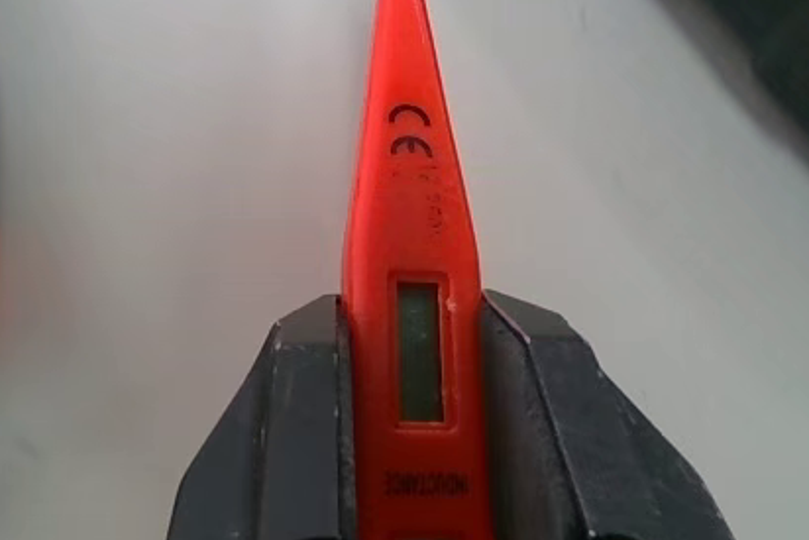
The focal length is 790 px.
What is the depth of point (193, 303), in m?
0.104
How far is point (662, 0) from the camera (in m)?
0.127
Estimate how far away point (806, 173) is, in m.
0.119
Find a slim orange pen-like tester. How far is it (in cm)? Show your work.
Location: (403, 299)
Opposite edges: (342, 301), (479, 297)
Size in the image = sqrt((479 - 342)^2 + (301 - 297)^2) = 137 px
Actual size ≈ 1.6 cm
Depth = focal length * actual size / size in the image = 790 * 1.6 / 137 = 9.2 cm
